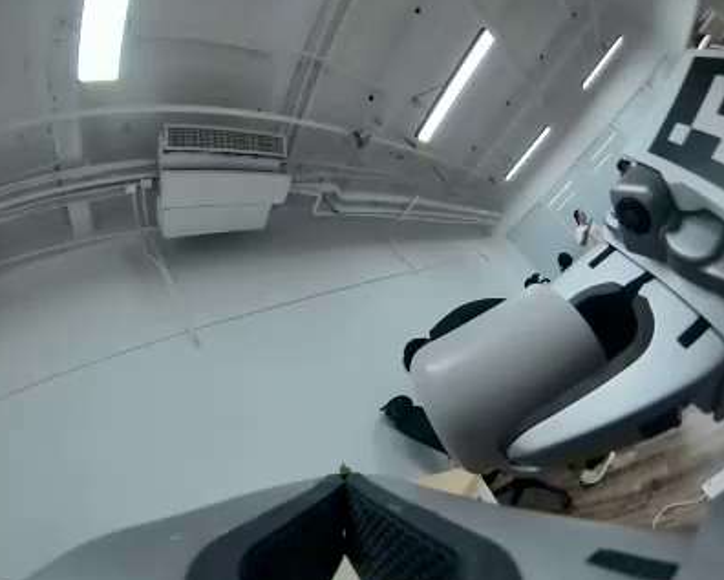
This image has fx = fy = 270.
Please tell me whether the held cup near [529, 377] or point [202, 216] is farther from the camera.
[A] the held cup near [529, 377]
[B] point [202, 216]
B
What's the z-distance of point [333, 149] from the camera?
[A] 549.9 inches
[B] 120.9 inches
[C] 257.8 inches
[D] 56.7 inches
B
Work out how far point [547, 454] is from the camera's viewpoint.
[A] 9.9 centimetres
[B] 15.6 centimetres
A
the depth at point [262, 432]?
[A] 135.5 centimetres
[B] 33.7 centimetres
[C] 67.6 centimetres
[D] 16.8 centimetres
A
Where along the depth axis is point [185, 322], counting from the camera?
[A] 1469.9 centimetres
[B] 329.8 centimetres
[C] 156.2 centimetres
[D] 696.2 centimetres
C
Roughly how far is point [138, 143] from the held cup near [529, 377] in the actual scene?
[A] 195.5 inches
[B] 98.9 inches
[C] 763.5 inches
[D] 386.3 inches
B
